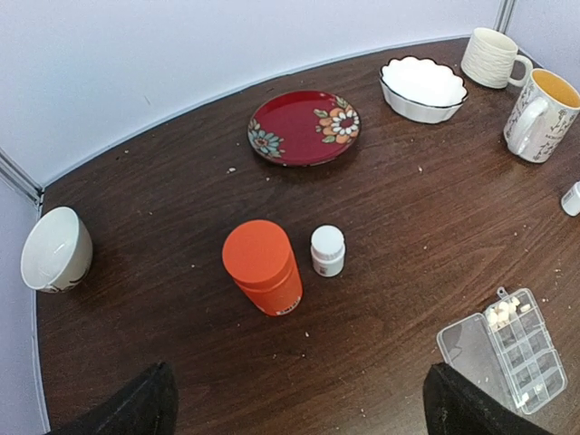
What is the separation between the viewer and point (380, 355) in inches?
10.74

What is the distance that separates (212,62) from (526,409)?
2.137 ft

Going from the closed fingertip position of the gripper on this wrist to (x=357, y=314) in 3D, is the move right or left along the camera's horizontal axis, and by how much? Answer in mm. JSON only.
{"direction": "right", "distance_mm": 58}

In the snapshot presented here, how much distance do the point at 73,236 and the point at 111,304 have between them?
111mm

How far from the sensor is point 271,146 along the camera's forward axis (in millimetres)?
405

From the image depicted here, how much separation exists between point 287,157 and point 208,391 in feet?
0.968

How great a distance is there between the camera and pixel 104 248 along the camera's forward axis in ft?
1.195

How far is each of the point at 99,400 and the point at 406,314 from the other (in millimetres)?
362

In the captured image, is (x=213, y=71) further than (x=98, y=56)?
Yes

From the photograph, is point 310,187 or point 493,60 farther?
point 493,60

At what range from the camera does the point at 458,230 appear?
327 millimetres

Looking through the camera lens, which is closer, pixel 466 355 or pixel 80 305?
pixel 466 355

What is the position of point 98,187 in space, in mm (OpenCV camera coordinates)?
(-328, -65, 424)

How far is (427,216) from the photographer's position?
13.41 inches

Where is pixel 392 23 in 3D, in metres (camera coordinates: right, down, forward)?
(0.193, -0.418, 0.510)

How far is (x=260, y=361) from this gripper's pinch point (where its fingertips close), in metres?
0.208

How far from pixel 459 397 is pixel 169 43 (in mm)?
537

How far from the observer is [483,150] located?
382 mm

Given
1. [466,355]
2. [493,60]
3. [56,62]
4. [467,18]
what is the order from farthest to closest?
[467,18] → [493,60] → [56,62] → [466,355]

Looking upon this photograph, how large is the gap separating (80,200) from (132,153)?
12.0 cm

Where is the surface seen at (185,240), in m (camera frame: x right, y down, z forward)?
(-0.139, 0.017, 0.357)

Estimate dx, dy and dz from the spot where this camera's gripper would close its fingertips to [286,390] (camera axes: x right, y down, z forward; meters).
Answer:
(-0.012, 0.104, 0.172)

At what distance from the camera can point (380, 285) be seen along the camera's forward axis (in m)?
0.307

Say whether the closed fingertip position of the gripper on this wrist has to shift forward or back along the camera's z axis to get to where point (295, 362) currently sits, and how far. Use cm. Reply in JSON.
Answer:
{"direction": "forward", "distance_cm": 18.5}

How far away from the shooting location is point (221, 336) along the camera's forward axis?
0.297 m

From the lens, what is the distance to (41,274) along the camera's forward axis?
301 mm

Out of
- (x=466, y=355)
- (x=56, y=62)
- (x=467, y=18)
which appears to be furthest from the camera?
(x=467, y=18)
